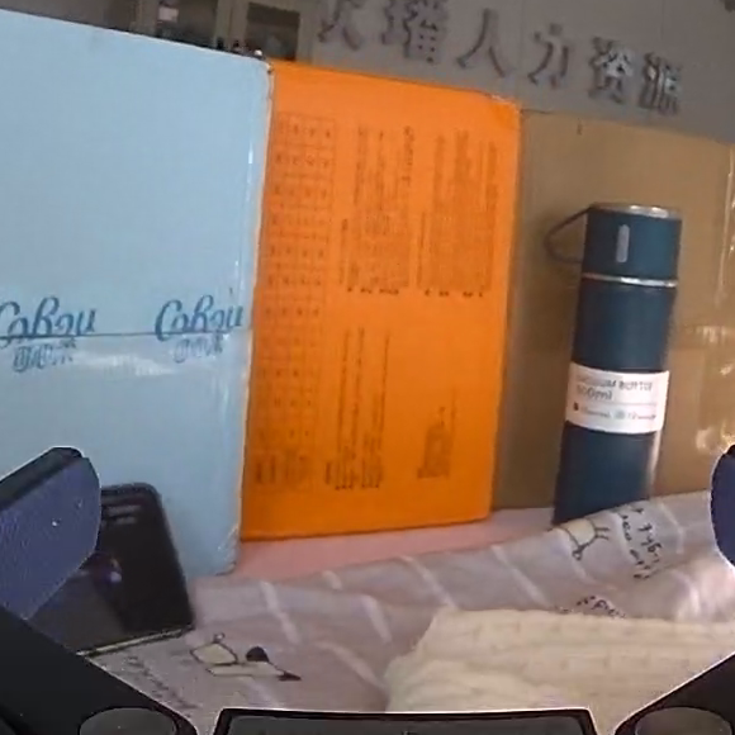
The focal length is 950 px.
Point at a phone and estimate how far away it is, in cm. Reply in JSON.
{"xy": [122, 570], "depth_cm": 39.6}
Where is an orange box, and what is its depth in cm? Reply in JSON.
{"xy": [388, 317], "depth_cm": 58.0}
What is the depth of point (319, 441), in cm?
56.0
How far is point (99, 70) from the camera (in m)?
0.405
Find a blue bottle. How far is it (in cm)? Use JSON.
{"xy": [616, 361], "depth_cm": 58.2}
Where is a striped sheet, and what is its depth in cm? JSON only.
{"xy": [306, 608], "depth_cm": 43.3}
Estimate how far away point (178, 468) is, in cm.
44.9
